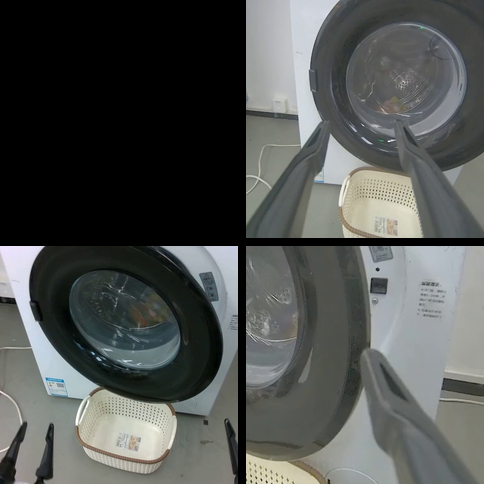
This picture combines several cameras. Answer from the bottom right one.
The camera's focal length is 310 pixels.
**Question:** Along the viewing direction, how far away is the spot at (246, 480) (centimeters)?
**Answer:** Roughly 64.4 cm.

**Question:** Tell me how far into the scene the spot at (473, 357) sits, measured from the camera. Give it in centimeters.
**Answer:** 102.6 cm, roughly.

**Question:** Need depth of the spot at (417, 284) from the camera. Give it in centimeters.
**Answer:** Around 40.7 cm.

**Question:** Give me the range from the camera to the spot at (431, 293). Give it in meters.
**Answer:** It's roughly 0.410 m from the lens.

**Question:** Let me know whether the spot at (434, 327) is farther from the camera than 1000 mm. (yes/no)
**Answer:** No.

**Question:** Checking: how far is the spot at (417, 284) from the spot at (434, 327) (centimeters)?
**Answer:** Looks like 6.2 cm.

